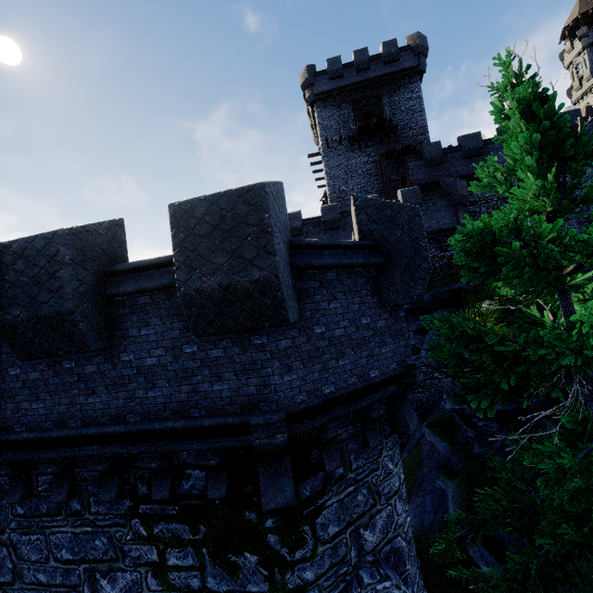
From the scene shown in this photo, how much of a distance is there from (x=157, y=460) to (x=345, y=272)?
4.32 meters

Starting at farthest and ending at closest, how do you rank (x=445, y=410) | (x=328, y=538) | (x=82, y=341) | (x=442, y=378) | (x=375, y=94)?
(x=375, y=94) > (x=442, y=378) > (x=445, y=410) > (x=328, y=538) > (x=82, y=341)

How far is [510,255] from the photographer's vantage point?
439cm

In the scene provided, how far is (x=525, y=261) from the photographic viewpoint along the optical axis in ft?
14.7

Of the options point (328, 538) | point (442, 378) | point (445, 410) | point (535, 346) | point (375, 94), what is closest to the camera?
point (535, 346)

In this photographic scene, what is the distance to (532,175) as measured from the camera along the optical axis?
4574 mm

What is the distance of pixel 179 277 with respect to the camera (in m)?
3.81

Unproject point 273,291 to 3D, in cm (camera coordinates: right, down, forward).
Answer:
(-28, -6, 364)

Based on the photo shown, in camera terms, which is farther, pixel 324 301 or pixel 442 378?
pixel 442 378

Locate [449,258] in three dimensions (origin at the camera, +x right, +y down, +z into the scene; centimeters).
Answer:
(1142, -286, 2208)

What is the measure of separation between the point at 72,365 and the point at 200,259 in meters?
3.15

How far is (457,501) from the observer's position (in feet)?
37.6

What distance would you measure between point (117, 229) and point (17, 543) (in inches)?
244

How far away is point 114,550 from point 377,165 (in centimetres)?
3005

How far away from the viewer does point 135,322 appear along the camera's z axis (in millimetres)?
4695

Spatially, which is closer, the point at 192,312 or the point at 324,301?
the point at 192,312

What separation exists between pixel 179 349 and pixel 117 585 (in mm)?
4421

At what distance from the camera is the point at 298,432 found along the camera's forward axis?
446cm

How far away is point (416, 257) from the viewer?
5566 mm

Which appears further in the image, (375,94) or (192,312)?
(375,94)

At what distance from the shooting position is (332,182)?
93.5 ft

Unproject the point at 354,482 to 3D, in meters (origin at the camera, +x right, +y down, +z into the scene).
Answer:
(1.06, 3.39, 5.42)

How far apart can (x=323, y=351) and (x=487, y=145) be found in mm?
27543
